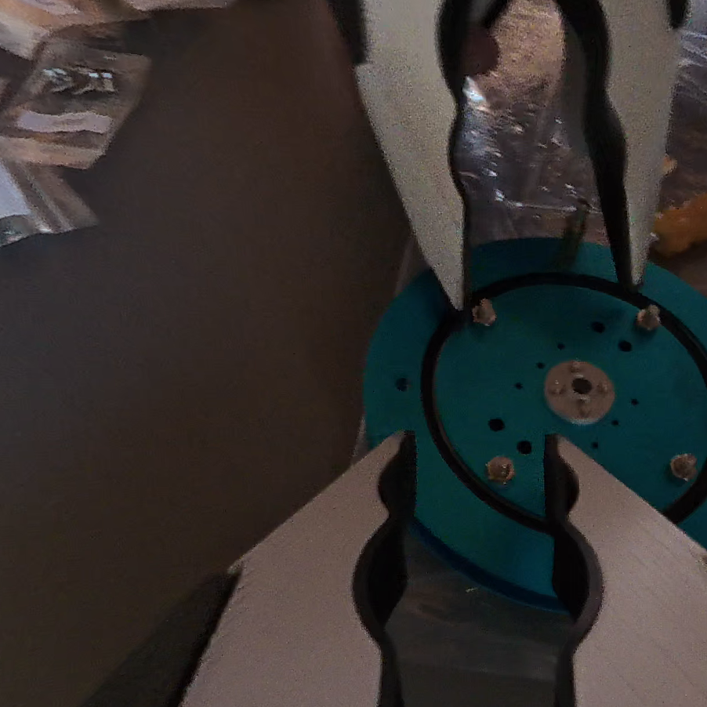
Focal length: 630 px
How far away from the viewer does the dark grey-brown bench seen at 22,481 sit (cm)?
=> 18.9
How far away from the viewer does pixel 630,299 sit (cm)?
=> 18.9
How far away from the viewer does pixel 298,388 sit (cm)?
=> 20.5
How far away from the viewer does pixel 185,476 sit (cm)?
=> 18.8
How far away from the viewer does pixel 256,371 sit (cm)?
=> 21.0
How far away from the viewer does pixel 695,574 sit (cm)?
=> 7.9
